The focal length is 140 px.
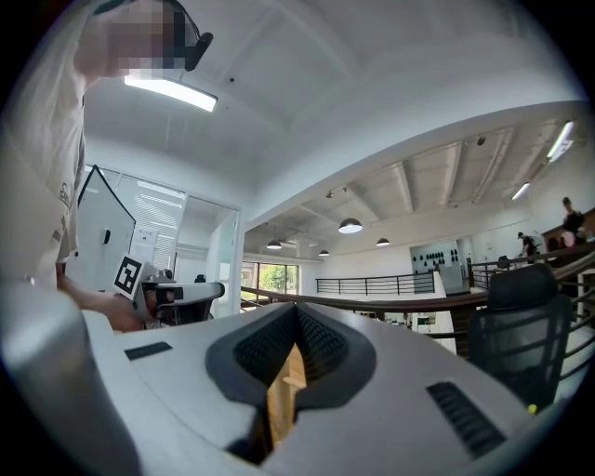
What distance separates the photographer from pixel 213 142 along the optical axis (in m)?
2.241

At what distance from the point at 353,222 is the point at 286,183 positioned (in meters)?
1.644

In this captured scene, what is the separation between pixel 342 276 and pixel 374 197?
428.0cm

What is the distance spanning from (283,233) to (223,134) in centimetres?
457.5

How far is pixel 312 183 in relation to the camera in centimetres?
148.6

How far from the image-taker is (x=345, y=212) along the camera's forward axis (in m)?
5.328

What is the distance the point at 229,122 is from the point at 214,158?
0.728 metres

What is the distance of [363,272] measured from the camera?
20.775 feet

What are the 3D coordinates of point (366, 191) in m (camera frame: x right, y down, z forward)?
(2.186, -1.419, 4.220)

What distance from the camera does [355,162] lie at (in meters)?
1.135

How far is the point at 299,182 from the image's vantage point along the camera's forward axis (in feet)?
5.460

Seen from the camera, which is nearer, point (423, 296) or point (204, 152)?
point (204, 152)

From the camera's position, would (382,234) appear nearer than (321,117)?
No

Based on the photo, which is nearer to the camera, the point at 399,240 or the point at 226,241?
the point at 226,241

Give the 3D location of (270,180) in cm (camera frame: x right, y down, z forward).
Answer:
(-51.5, -93.1, 231.4)

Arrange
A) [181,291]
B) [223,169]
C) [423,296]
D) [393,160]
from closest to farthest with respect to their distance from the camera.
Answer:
[181,291] < [393,160] < [223,169] < [423,296]

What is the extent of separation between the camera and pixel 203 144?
210.6 centimetres

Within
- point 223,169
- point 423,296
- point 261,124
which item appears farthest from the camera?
point 423,296

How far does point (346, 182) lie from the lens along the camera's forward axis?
1407mm

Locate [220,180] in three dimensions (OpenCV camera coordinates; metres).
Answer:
(-1.446, -0.984, 2.281)

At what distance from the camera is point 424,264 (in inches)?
213.96

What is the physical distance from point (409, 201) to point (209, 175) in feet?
20.114

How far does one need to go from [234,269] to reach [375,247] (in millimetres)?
6069
